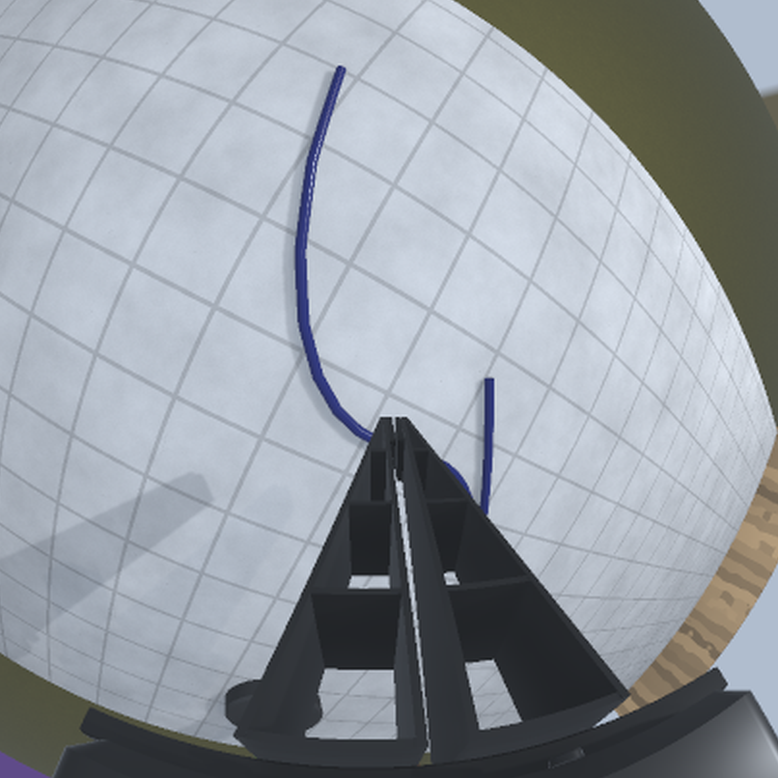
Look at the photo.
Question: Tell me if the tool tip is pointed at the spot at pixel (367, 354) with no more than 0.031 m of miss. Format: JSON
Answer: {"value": true}

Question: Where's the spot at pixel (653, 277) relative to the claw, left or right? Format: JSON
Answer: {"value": "right"}

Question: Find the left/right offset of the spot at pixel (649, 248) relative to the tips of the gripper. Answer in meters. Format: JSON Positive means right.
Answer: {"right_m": 0.247}

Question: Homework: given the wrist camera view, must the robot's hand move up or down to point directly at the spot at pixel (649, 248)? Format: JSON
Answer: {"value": "up"}

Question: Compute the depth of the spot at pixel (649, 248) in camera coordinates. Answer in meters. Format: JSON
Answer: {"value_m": 0.262}

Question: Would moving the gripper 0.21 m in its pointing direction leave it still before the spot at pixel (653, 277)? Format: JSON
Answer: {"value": false}

